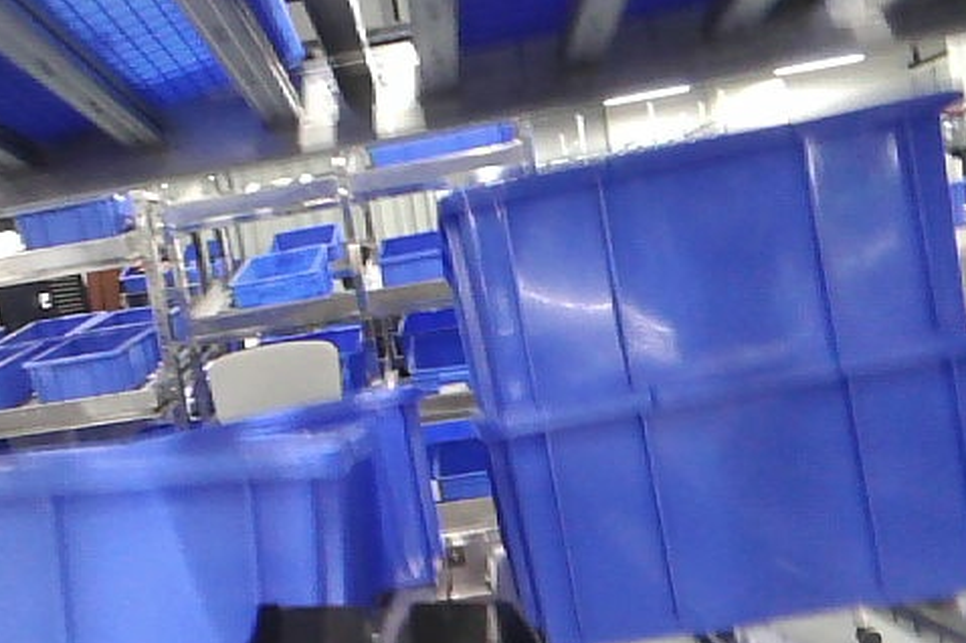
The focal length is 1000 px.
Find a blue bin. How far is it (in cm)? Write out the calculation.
Pixel: (732, 393)
Opposite edges: (691, 143), (762, 617)
Span in pixels = √((762 - 691)² + (617 - 143)²) = 479 px
Actual span ≈ 31.8 cm
Distance = focal length × actual span / span in pixels = 1000 × 31.8 / 479 = 66.4 cm
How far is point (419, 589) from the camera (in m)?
0.84
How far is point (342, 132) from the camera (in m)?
1.16
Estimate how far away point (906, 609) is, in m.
0.73
